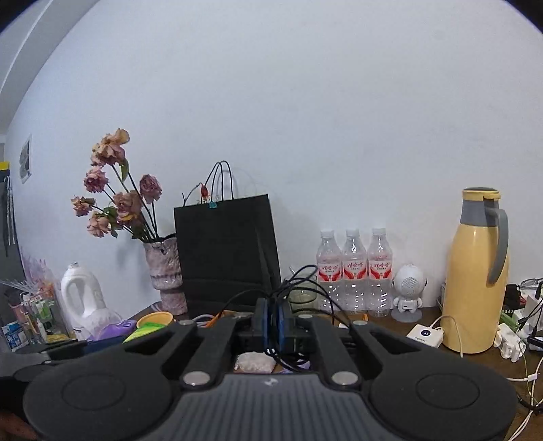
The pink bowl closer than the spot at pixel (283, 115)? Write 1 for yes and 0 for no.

I'd need a view that shows the pink bowl, and this one doesn't.

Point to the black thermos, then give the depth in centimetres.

I can't find the black thermos in this picture.

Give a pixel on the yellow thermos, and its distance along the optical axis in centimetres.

(475, 271), 34 cm

